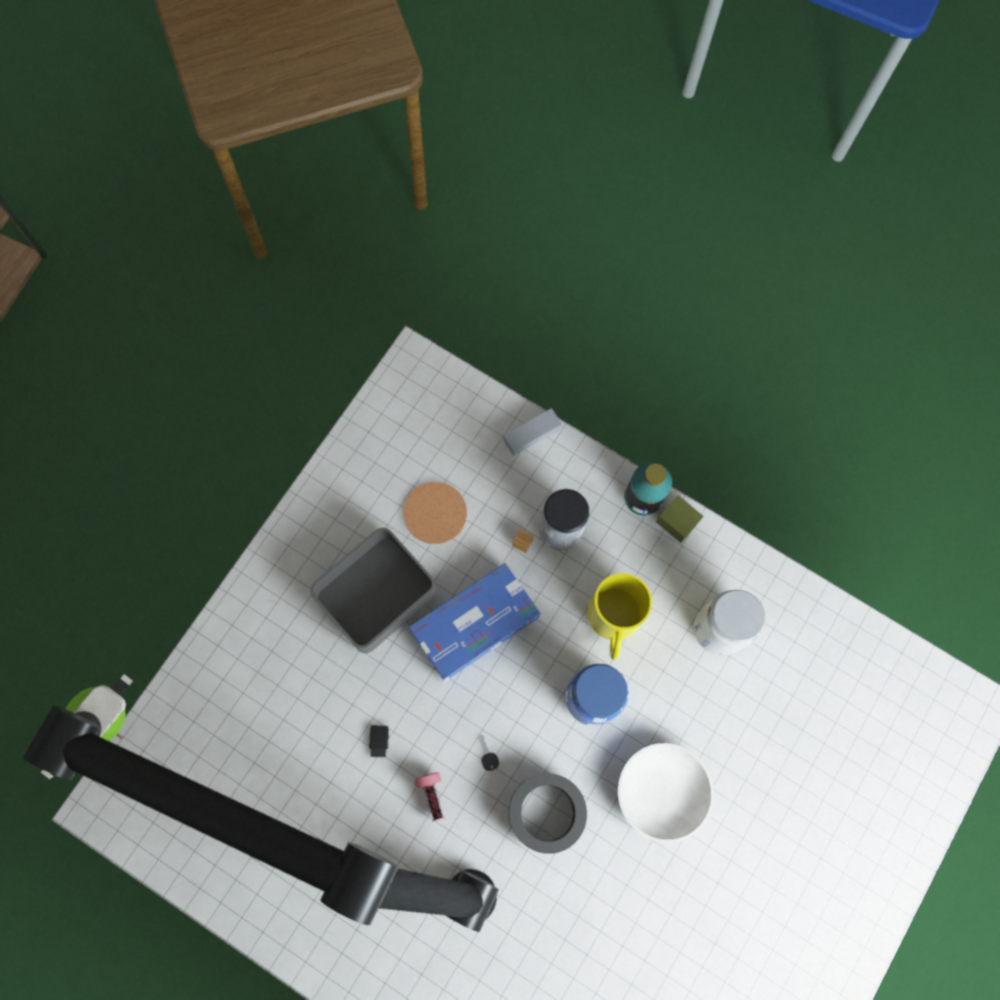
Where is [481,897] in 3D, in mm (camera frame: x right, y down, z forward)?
(-24, 515, 1446)

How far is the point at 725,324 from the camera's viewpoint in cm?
248.7

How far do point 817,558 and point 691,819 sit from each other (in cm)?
92.5

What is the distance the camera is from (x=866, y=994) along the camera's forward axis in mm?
1546

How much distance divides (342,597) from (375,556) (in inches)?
3.11

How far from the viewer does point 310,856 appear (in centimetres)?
107.6

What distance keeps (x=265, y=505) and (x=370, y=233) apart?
66.9 cm

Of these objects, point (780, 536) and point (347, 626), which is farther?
point (780, 536)

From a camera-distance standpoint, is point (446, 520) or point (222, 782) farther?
point (446, 520)

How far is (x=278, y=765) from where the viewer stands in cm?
161.0

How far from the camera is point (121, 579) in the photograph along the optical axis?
7.574 ft

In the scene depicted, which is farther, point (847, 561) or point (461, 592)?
point (847, 561)

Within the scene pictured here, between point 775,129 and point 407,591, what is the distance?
158.7cm

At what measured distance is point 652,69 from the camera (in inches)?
104.51

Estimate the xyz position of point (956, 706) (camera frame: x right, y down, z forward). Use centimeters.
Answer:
(67.6, 30.6, 165.3)

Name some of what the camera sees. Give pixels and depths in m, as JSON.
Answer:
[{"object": "coaster", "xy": [435, 512], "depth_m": 1.709}, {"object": "jar", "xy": [597, 694], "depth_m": 1.522}]

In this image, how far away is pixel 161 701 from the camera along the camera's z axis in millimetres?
1630

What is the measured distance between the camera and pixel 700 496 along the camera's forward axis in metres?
2.38
